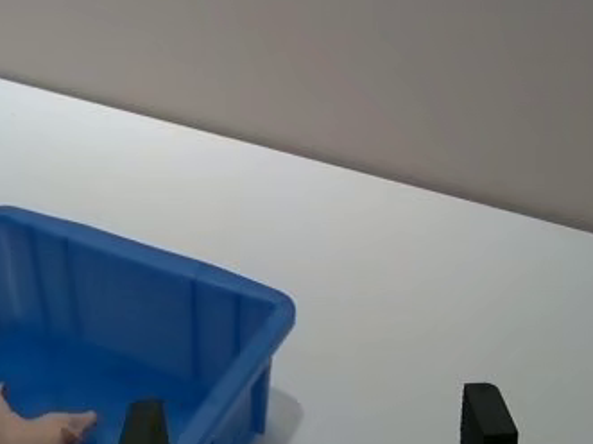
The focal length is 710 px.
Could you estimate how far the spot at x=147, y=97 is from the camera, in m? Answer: Roughly 0.629 metres
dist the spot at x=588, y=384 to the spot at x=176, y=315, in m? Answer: Roughly 0.231 metres
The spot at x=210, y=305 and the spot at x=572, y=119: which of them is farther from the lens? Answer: The spot at x=572, y=119
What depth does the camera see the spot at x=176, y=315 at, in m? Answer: Roughly 0.353 metres
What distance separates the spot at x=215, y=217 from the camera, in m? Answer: Roughly 0.504 metres
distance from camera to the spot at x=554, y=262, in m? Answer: Roughly 0.484 metres
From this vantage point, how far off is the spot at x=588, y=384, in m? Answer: Roughly 0.393 metres
